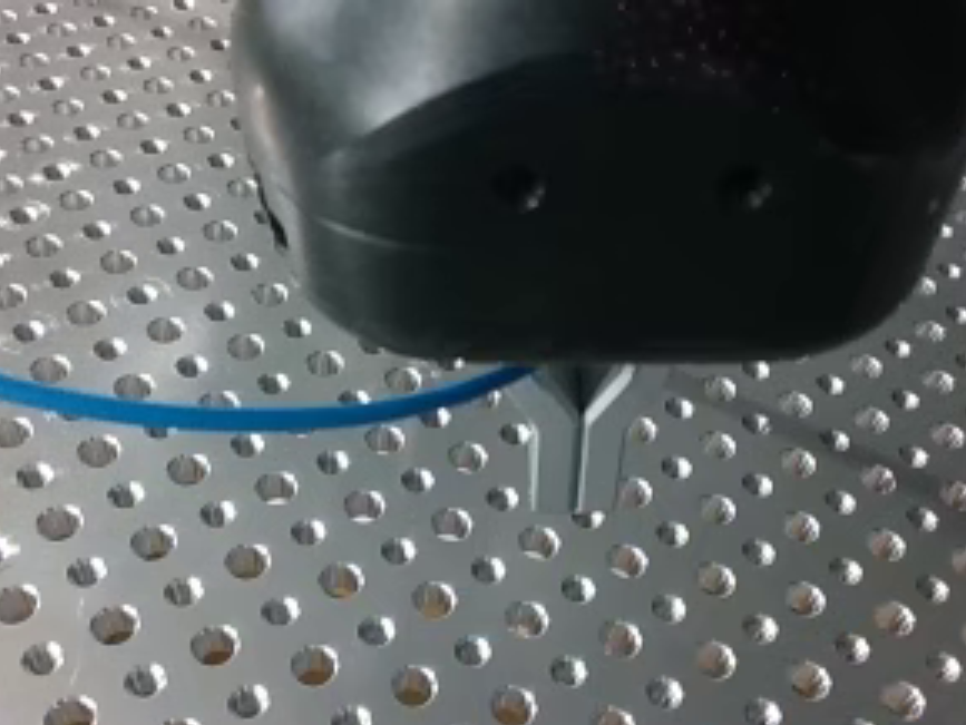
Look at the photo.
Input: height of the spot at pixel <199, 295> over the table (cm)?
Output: About 0.0 centimetres.
